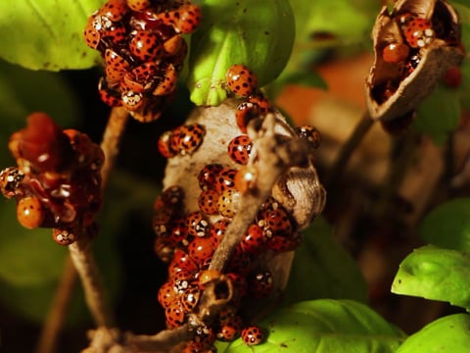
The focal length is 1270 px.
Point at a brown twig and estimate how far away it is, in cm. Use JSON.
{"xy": [91, 281], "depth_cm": 27.6}
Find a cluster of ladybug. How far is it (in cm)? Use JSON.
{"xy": [54, 178], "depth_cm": 22.7}
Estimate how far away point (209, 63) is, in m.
0.25
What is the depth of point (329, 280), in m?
0.29
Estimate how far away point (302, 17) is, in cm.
33.5
